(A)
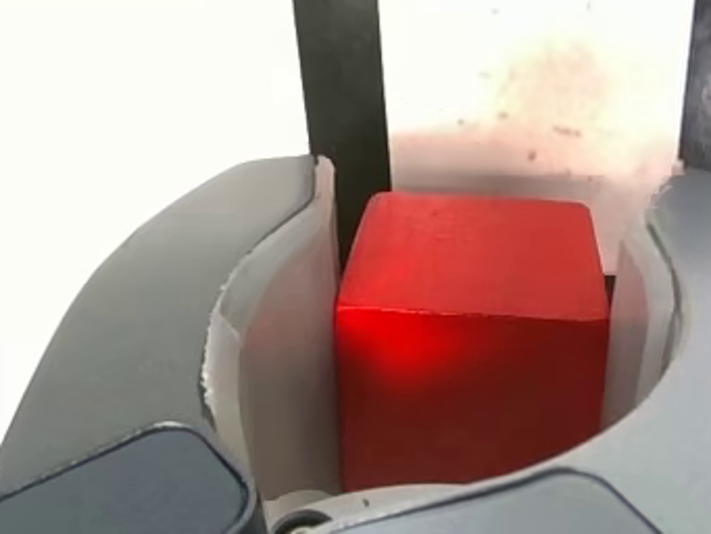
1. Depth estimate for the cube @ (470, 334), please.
0.118 metres.
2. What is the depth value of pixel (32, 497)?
0.070 metres.
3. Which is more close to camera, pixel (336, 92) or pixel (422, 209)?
Pixel (422, 209).
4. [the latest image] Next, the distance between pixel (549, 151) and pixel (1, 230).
0.137 metres.
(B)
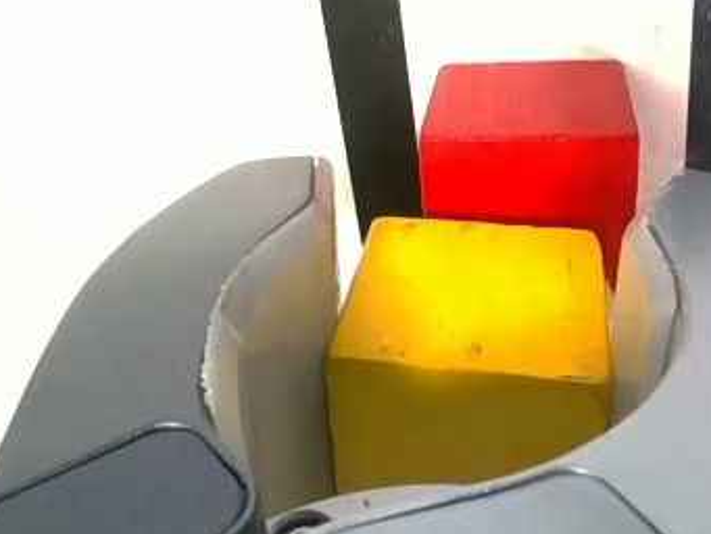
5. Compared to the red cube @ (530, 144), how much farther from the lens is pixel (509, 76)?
0.026 metres.
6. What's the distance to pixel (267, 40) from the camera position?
0.189 metres.
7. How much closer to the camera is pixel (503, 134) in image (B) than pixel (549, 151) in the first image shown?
0.027 metres.
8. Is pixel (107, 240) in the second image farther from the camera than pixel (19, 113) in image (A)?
Yes.
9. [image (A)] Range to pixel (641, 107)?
0.168 metres.
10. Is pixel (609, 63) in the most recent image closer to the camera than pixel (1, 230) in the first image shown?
Yes.
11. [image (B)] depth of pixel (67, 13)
0.195 metres.
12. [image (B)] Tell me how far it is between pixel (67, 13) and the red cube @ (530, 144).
0.120 metres.
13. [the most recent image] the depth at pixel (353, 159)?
0.202 metres.
